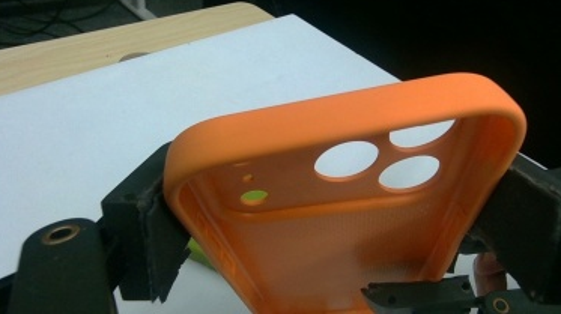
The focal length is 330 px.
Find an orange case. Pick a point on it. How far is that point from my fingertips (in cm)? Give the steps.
Where the fingertips would meet: pixel (331, 152), depth: about 11.2 cm
Orange case: pixel (306, 233), depth: about 9.2 cm
Forward = object depth - fingertip depth = 9.2 - 11.2 = -2.0 cm
Right of the fingertips: about -0.9 cm
Down from the fingertips: about 2.2 cm
Total distance = sqrt(forward^2 + right^2 + down^2) = sqrt((-2.0)^2 + (-0.9)^2 + 2.2^2) = 3.1 cm
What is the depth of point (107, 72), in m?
0.311
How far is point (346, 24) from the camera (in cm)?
107.7
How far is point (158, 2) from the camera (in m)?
1.797
